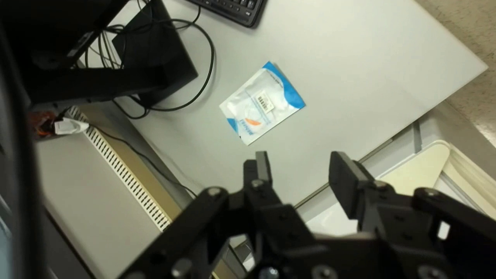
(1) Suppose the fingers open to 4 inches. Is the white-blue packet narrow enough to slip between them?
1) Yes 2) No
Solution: 2) No
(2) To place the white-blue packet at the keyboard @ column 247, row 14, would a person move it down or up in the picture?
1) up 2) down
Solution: 1) up
